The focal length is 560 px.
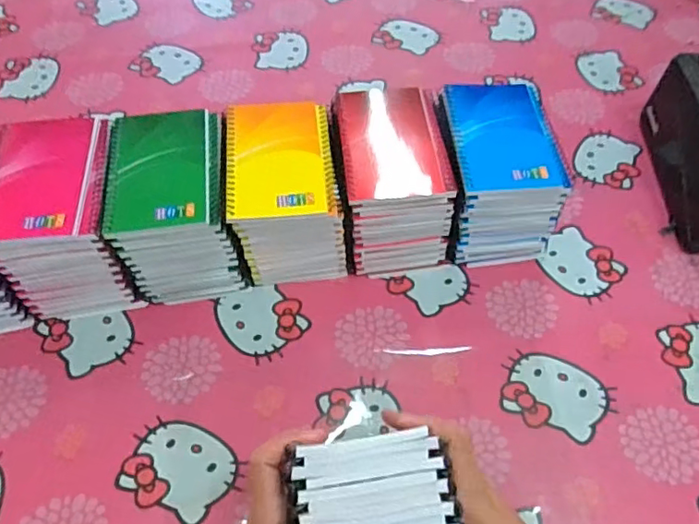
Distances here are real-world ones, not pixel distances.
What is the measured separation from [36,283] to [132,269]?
3.38 inches

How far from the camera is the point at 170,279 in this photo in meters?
0.498

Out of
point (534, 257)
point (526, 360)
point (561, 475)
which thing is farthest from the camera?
point (534, 257)

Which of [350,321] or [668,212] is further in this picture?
[668,212]

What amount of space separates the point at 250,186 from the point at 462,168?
0.181m

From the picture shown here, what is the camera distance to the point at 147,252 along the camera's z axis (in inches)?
18.23

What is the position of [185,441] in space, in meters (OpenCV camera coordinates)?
(-0.135, 0.148, 0.463)

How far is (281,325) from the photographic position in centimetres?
52.1

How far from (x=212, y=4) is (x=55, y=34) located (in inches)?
8.40

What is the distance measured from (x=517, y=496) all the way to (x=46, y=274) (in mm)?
425

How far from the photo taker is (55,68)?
72.2 centimetres

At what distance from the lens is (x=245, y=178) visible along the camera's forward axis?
18.39 inches

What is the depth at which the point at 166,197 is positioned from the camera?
1.491ft

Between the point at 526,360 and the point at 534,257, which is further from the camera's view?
the point at 534,257

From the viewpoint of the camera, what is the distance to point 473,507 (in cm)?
33.6

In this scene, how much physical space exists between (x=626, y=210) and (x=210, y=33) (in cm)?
57.2

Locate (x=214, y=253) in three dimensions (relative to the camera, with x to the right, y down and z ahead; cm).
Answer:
(-11.4, -0.7, 47.5)

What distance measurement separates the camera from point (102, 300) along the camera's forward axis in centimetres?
51.1

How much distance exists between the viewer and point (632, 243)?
0.577 metres

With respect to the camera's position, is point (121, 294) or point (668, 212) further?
point (668, 212)

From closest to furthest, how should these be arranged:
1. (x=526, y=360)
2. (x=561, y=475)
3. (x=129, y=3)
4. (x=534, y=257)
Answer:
(x=561, y=475) < (x=526, y=360) < (x=534, y=257) < (x=129, y=3)

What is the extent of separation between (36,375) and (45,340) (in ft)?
0.107

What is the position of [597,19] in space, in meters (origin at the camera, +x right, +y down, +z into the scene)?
(0.349, -0.341, 0.792)
